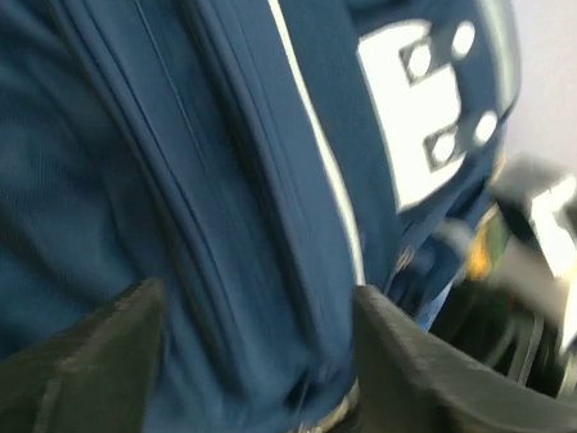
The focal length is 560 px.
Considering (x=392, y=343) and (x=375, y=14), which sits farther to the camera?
(x=375, y=14)

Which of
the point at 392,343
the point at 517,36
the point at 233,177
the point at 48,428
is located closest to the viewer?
the point at 48,428

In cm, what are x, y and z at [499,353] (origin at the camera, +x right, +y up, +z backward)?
(9.3, -6.1, -24.7)

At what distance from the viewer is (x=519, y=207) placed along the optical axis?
0.799 feet

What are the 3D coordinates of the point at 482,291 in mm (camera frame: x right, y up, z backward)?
(91, -35, -263)

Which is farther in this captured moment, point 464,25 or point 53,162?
point 464,25

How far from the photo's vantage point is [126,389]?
11.5 cm

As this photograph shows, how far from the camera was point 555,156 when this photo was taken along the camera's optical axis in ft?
2.130

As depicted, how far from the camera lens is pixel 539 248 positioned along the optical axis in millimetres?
243

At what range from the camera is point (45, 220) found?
220mm

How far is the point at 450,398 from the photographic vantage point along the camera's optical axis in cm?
7.5

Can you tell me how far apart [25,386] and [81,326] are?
28mm

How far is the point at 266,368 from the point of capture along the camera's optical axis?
24.0cm

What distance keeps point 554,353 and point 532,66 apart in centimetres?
46.5

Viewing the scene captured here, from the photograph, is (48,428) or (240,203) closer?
(48,428)

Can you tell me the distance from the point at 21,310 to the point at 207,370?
8.0 cm

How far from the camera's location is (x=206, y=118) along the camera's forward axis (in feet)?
0.682

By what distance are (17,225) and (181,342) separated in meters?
0.081

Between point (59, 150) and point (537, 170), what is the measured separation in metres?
0.209

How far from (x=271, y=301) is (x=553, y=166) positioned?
0.537m

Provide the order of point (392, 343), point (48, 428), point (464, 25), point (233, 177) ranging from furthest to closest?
point (464, 25), point (233, 177), point (392, 343), point (48, 428)

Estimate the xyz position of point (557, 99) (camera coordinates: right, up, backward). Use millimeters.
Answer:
(300, 131, -616)

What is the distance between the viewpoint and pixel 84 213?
226 mm
